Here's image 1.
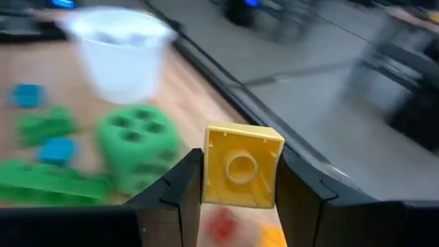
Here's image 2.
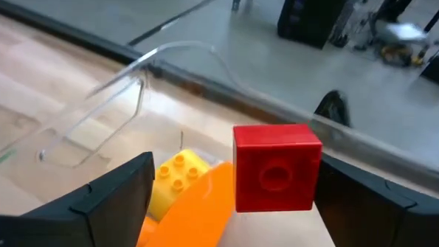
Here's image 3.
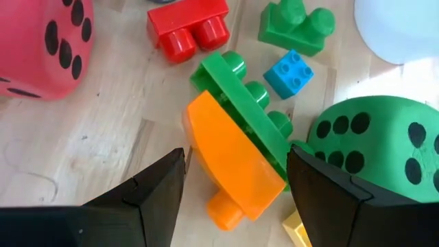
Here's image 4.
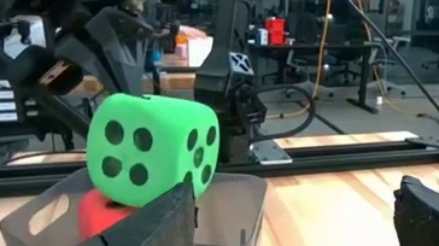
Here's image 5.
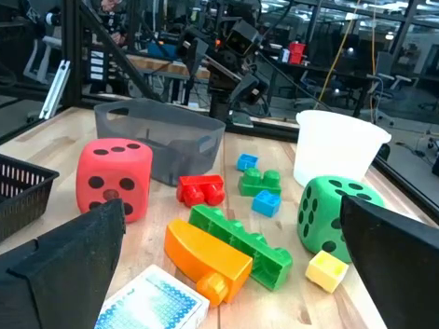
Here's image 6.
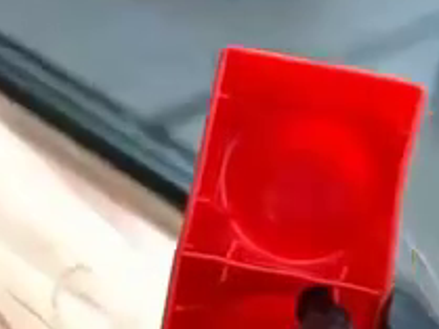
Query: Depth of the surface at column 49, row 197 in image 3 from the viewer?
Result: 152 mm
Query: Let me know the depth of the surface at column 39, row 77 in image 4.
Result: 380 mm
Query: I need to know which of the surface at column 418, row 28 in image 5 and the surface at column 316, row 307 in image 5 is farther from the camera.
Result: the surface at column 418, row 28 in image 5
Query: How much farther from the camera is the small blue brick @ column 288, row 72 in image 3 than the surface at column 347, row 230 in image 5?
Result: 89 mm
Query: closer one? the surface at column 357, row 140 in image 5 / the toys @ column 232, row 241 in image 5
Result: the toys @ column 232, row 241 in image 5
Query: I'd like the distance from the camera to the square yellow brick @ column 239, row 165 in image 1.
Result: 89 mm
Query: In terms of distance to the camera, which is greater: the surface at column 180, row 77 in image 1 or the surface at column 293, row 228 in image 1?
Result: the surface at column 180, row 77 in image 1
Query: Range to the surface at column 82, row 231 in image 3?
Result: 37 mm
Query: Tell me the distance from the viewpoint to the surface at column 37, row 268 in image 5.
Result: 60 mm
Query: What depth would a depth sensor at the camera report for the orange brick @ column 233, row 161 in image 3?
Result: 158 mm
